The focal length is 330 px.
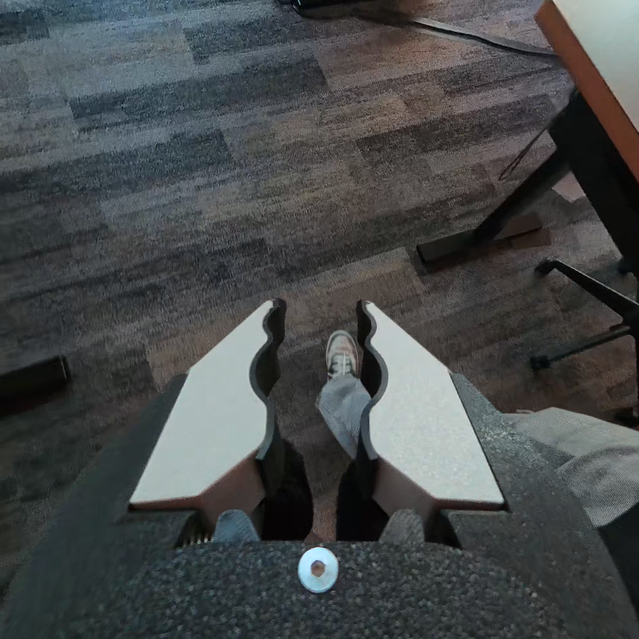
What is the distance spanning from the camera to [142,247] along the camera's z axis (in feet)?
3.912

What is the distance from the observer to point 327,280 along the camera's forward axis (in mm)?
1234

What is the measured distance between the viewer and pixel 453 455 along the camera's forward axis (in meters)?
0.070

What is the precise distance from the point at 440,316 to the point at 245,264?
29.54 inches

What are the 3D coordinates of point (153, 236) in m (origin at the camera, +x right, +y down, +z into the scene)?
(-0.594, -0.296, 1.209)

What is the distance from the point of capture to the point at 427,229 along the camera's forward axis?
1.346 metres

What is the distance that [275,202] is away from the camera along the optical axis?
4.277 ft

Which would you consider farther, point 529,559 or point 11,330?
point 11,330

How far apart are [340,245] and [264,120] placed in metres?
0.619

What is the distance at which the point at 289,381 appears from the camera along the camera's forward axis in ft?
3.646

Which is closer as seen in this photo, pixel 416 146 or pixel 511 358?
pixel 511 358

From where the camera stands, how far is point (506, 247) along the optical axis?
4.471 ft

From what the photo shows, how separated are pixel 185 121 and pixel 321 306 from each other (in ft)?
3.007

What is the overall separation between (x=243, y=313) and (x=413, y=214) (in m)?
0.788

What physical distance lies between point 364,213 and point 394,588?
4.521ft

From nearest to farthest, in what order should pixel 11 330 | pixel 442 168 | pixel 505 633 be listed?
pixel 505 633 → pixel 11 330 → pixel 442 168

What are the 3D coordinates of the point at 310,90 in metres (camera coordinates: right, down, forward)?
(-0.035, -0.971, 1.474)

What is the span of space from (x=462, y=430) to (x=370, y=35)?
2.035 metres

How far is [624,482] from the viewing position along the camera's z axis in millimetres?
247

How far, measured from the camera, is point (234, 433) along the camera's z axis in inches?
2.96

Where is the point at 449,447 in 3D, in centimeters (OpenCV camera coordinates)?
(2.9, 2.9, 7.2)

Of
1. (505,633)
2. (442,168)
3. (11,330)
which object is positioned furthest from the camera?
(442,168)
